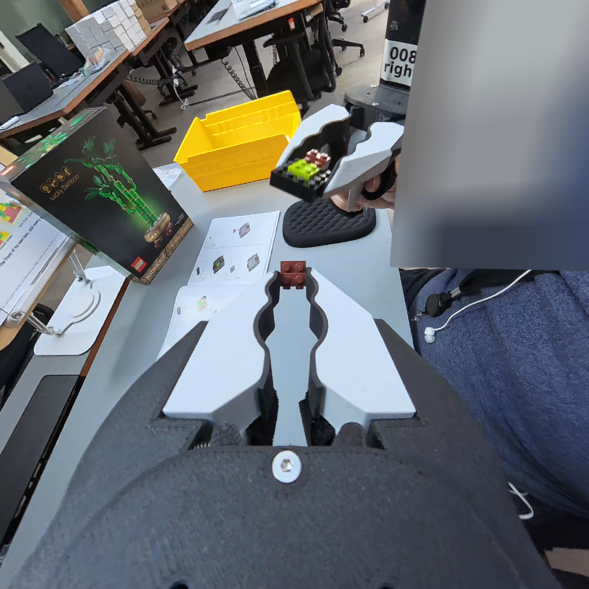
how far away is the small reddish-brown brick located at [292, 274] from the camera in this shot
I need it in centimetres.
15.1
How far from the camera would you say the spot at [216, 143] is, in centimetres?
75.2
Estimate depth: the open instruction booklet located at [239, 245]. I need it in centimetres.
54.0
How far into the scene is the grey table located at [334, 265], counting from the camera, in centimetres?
45.0
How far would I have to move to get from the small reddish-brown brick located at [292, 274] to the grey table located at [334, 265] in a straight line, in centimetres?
31.1
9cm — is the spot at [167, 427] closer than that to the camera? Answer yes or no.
Yes.
